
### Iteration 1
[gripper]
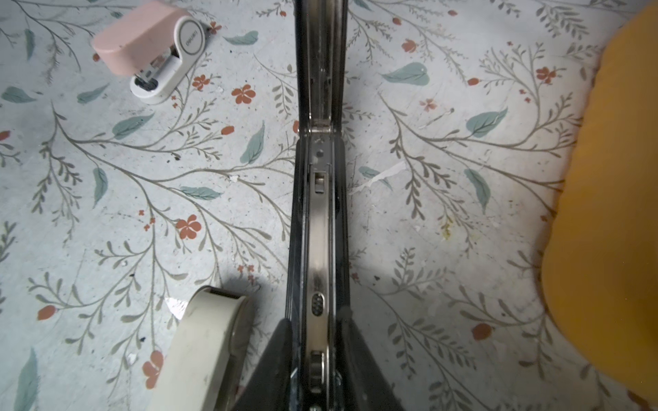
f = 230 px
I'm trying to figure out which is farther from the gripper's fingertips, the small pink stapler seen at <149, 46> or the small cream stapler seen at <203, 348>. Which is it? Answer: The small pink stapler

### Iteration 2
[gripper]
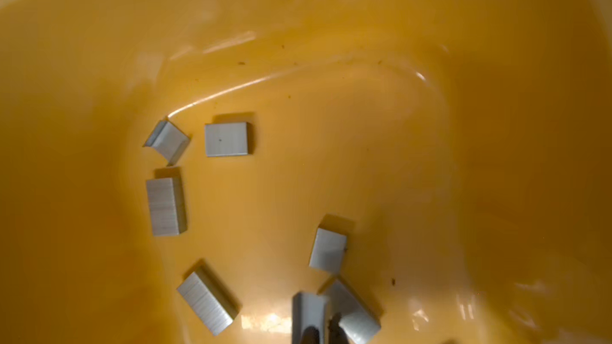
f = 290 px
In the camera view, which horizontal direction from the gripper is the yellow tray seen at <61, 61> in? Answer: Left
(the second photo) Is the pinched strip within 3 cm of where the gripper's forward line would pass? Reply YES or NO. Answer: YES
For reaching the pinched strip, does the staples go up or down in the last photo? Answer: Down
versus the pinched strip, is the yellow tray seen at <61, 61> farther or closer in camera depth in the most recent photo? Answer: Closer
